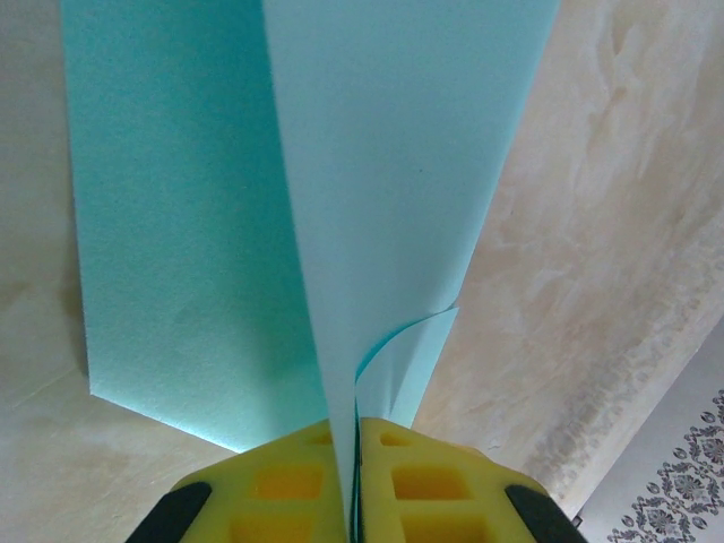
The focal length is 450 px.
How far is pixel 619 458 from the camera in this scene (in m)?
0.609

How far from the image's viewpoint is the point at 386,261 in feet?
0.355

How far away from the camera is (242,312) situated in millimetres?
88

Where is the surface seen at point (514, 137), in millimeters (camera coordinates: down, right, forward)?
(-36, 42, 116)

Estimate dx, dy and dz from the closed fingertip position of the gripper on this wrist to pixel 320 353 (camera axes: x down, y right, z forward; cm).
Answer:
(-1.6, -0.9, 1.3)

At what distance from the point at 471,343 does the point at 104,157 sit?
0.129 metres

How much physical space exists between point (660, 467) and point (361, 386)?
64.8cm

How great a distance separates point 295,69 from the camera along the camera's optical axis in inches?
2.81

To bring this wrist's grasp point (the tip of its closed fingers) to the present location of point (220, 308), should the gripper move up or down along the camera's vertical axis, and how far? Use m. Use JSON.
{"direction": "up", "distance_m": 0.028}

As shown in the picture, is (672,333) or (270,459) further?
(672,333)

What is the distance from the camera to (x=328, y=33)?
0.072 meters

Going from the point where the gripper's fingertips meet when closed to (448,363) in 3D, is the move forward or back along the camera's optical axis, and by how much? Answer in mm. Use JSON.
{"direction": "forward", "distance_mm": 61}

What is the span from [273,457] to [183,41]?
0.207ft

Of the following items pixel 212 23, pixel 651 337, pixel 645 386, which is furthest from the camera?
pixel 645 386

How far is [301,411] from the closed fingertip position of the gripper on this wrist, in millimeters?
23

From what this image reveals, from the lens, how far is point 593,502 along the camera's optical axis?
62.5 cm

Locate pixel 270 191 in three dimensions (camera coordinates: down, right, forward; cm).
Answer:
(-1.5, -1.5, 7.9)

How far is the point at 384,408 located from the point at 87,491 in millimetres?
77

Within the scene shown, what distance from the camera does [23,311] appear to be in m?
0.066

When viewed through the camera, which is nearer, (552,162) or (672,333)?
(552,162)

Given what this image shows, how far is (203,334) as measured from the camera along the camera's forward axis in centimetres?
8.5

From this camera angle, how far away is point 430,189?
10.5 cm

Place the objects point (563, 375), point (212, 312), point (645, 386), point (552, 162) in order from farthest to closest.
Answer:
point (645, 386) → point (563, 375) → point (552, 162) → point (212, 312)

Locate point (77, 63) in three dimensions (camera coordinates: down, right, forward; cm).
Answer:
(-2.6, -3.5, 5.5)

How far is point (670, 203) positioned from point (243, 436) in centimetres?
22.2

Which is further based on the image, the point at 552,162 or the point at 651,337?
the point at 651,337

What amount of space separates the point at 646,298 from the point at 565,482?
0.736ft
